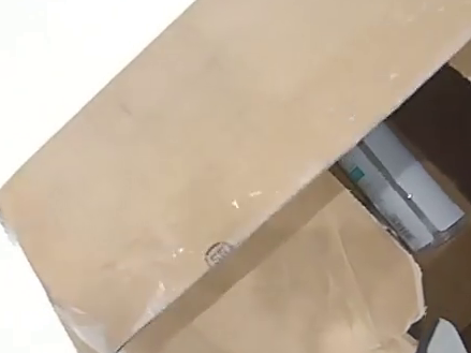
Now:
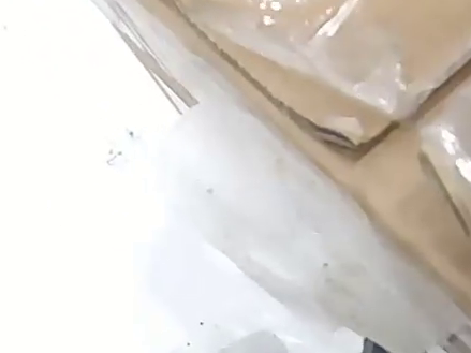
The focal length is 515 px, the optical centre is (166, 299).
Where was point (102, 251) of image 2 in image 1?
[25, 309]
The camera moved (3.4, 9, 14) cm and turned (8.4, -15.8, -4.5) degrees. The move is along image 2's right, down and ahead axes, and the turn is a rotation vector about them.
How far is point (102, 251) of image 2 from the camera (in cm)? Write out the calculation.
Match in image 1: (25, 309)
Lens distortion: small
With the camera's turn undone = (25, 309) rotated by (-8.4, 15.8, 4.5) degrees = (166, 379)
Parallax in y = 379 - 251 = 128 px
Pixels from centre = 379 - 299 = 80 px
Depth = (focal length × move down - pixels from centre × move ahead) / parallax = (515 × 9 - 80 × 14) / 128 = (4635 - 1120) / 128 = 3515 / 128 = 27.5 cm
